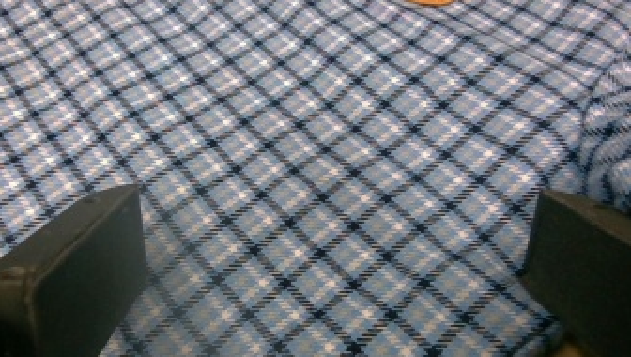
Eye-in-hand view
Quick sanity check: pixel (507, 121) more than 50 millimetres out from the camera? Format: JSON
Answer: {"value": true}
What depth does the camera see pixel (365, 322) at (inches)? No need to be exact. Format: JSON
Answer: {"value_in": 3}
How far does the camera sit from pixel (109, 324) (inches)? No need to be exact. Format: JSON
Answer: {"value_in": 3}
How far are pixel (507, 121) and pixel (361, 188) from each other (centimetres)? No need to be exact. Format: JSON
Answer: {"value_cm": 4}
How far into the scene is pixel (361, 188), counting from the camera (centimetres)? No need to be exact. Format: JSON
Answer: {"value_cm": 10}
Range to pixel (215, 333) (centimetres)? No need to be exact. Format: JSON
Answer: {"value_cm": 9}
